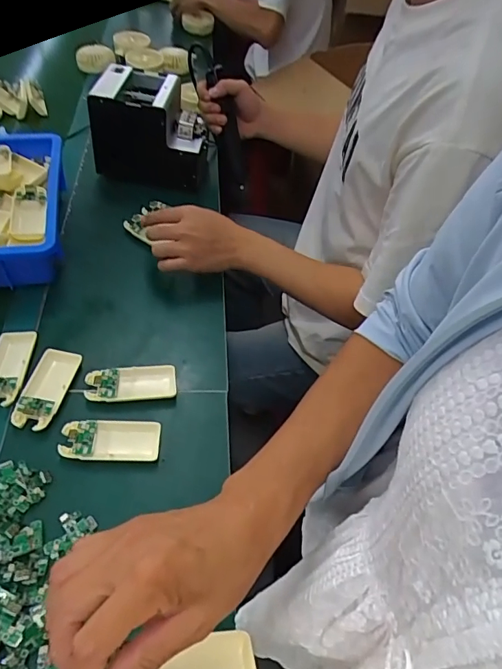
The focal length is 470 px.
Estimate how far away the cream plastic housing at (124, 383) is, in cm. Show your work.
Edges: (84, 390), (176, 385)
True span: about 11.3 cm
Span in pixels = sqrt((176 - 84)^2 + (390 - 385)^2) = 92 px
Depth = focal length * true span / span in pixels = 470 * 11.3 / 92 = 57.7 cm
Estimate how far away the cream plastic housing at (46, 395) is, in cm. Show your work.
Edges: (61, 350), (22, 428)
True span: about 10.3 cm
Span in pixels = sqrt((61 - 22)^2 + (428 - 350)^2) = 87 px
Depth = focal length * true span / span in pixels = 470 * 10.3 / 87 = 55.6 cm
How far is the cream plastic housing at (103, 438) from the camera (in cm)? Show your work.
Edges: (57, 445), (159, 448)
True span: about 11.4 cm
Span in pixels = sqrt((159 - 57)^2 + (448 - 445)^2) = 102 px
Depth = focal length * true span / span in pixels = 470 * 11.4 / 102 = 52.5 cm
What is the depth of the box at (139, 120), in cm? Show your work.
Edges: (148, 72), (148, 185)
True span: about 20.2 cm
Span in pixels = 185 - 72 = 113 px
Depth = focal length * true span / span in pixels = 470 * 20.2 / 113 = 84.0 cm
